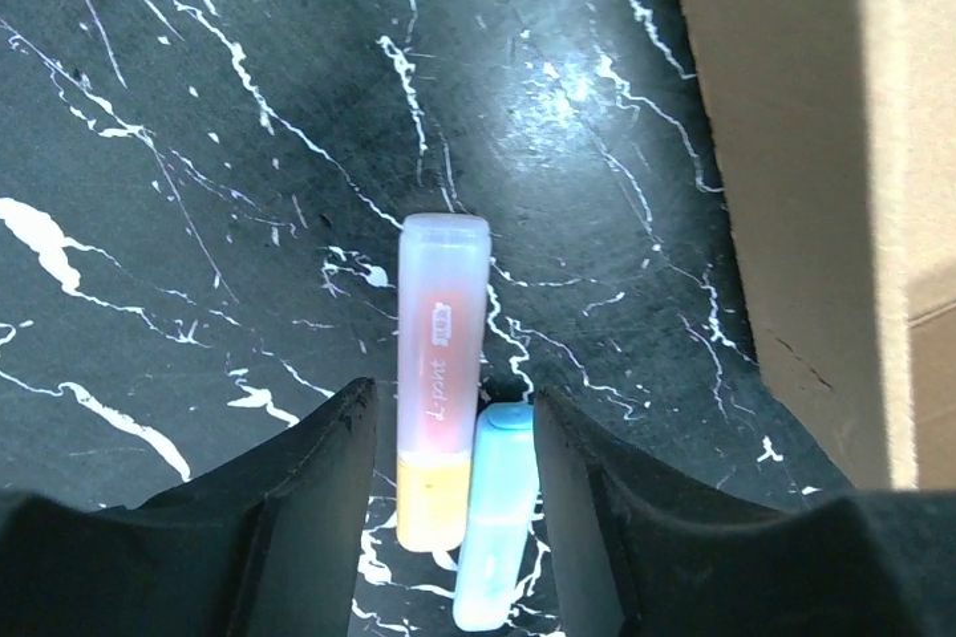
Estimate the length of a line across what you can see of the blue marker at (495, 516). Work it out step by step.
Physical size ≈ 2.2 cm
Opposite edges: (467, 513), (529, 521)
Size in the image = sqrt((529 - 467)^2 + (521 - 513)^2) = 63 px
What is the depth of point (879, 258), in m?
0.10
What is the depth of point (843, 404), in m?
0.14
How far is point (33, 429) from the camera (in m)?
0.17
